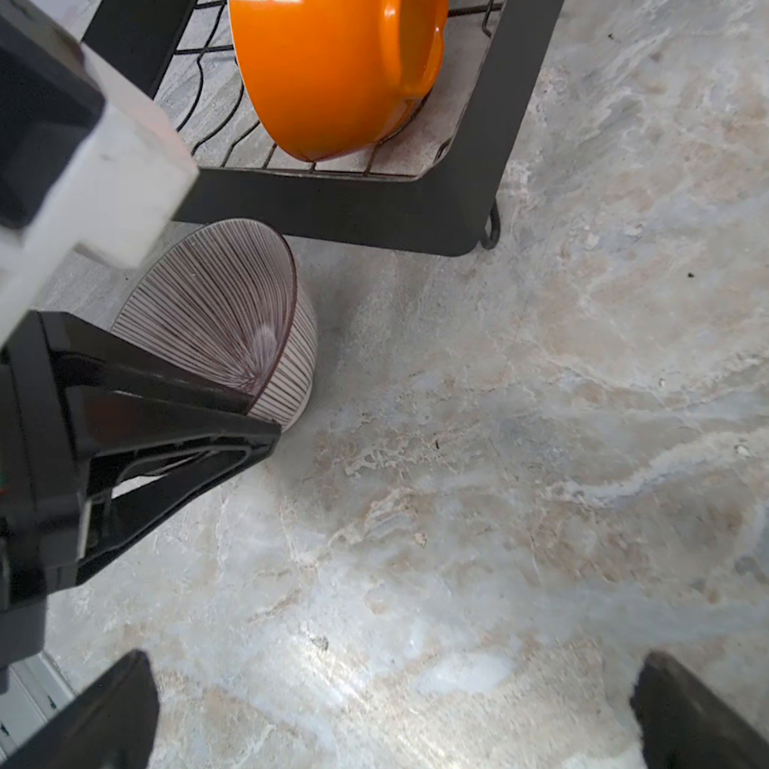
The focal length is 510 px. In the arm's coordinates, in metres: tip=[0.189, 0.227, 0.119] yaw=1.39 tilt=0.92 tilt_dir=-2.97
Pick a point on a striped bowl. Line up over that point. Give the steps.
Striped bowl: pixel (218, 308)
Where the gripper would land: (526, 648)
Offset right in the picture ≈ -0.132 m
Offset up in the picture ≈ 0.143 m
Picture right, in the arm's axes = (cos(yaw), sin(yaw)) = (cos(1.39), sin(1.39)) = (0.180, 0.984)
Picture up, in the arm's axes = (-sin(yaw), cos(yaw)) = (-0.984, 0.180)
Move = offset right * picture right + offset up * picture up = -0.132 * (0.180, 0.984) + 0.143 * (-0.984, 0.180) = (-0.164, -0.104) m
New position = tip + move = (0.189, 0.227) + (-0.164, -0.104) = (0.025, 0.123) m
Length of the move = sqrt((-0.164)^2 + (-0.104)^2) = 0.194 m
Lined up to begin with (within 0.02 m)? 0.194 >= 0.02, so no
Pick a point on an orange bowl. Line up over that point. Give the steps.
Orange bowl: pixel (339, 8)
Where the gripper would land: (526, 648)
Offset right in the picture ≈ -0.035 m
Offset up in the picture ≈ 0.217 m
Picture right, in the arm's axes = (cos(yaw), sin(yaw)) = (cos(1.39), sin(1.39)) = (0.180, 0.984)
Picture up, in the arm's axes = (-sin(yaw), cos(yaw)) = (-0.984, 0.180)
Move = offset right * picture right + offset up * picture up = -0.035 * (0.180, 0.984) + 0.217 * (-0.984, 0.180) = (-0.220, 0.005) m
New position = tip + move = (0.189, 0.227) + (-0.220, 0.005) = (-0.031, 0.232) m
Length of the move = sqrt((-0.220)^2 + 0.005^2) = 0.220 m
Lined up to begin with (within 0.02 m)? 0.220 >= 0.02, so no
